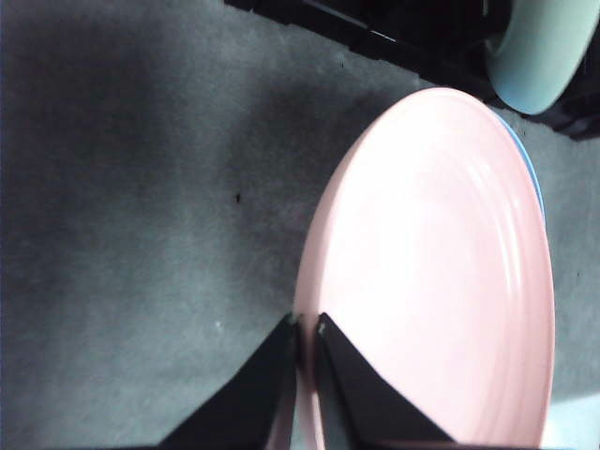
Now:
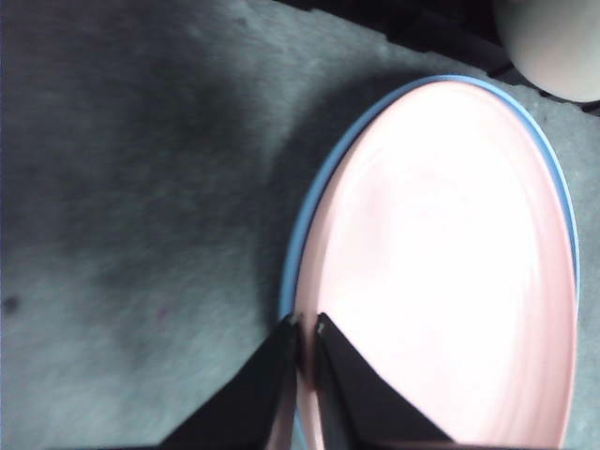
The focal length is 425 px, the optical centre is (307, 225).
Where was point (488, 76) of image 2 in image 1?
[484, 102]
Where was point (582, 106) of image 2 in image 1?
[553, 127]
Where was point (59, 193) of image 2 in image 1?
[259, 146]
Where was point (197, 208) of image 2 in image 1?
[317, 163]
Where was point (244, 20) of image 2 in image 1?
[343, 64]
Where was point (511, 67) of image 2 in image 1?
[498, 97]
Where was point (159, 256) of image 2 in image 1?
[299, 185]
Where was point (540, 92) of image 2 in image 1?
[521, 114]
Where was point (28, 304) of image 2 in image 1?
[244, 199]
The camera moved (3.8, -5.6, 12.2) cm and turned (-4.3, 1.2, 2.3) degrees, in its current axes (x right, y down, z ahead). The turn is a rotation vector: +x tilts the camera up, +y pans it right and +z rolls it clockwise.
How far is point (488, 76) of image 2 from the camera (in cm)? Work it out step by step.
Match in image 1: (484, 102)
Lens distortion: small
Corrected for the turn = (484, 102) rotated by (4.3, -1.2, -2.3) degrees = (472, 61)
Parallax in x = 472 - 488 = -16 px
Pixels from centre = 472 - 307 = 165 px
Depth = (focal length * move right - pixels from centre * move ahead) / parallax = (425 * 3.8 - 165 * 12.2) / (-16) = (1615 - 2013) / (-16) = -398 / (-16) = 24.9 cm
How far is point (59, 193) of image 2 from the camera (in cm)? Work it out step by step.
Match in image 1: (259, 146)
Lens distortion: small
Corrected for the turn = (259, 146) rotated by (4.3, -1.2, -2.3) degrees = (245, 114)
Parallax in x = 245 - 59 = 186 px
Pixels from centre = 245 - 307 = -62 px
Depth = (focal length * move right - pixels from centre * move ahead) / parallax = (425 * 3.8 - (-62) * 12.2) / 186 = (1615 - (-756.4)) / 186 = 2371.4 / 186 = 12.7 cm
